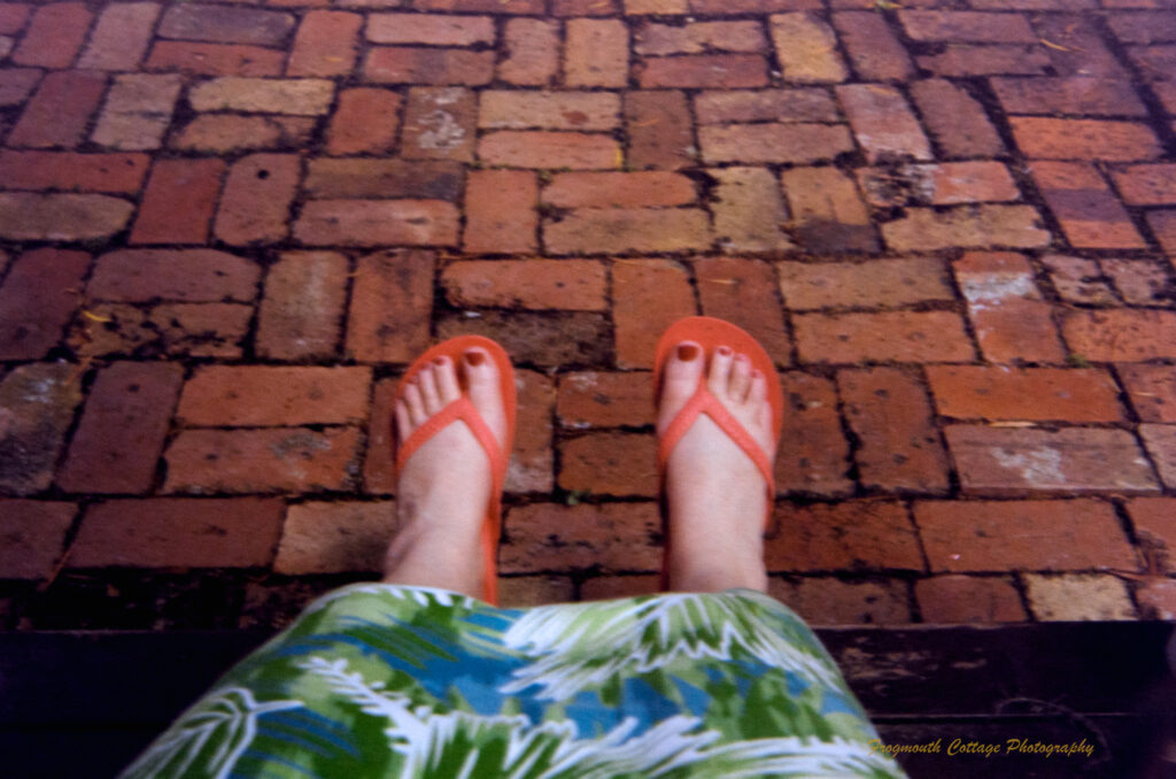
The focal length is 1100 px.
The weathered brick at (178, 533), length end to end? Report lengths in cm. Use a full sentence. Answer: Measured end to end, the weathered brick at (178, 533) is approximately 21.1 cm.
Before I go further, how long is the red brick at (1047, 460)? Report lengths in cm. Use a full sentence. Answer: Physically, the red brick at (1047, 460) is about 21.7 cm in length.
If I drew a straight line from the orange flip flop at (477, 430) to the weathered brick at (178, 533), how long would it be? Report lengths in cm. Use a full sentence. Answer: The distance separating the orange flip flop at (477, 430) and the weathered brick at (178, 533) is roughly 32.4 cm.
How long is the orange flip flop at (477, 430) in actual size? Report lengths in cm. Use a full sentence. Answer: Taking its longest dimension, the orange flip flop at (477, 430) measures about 28.0 cm.
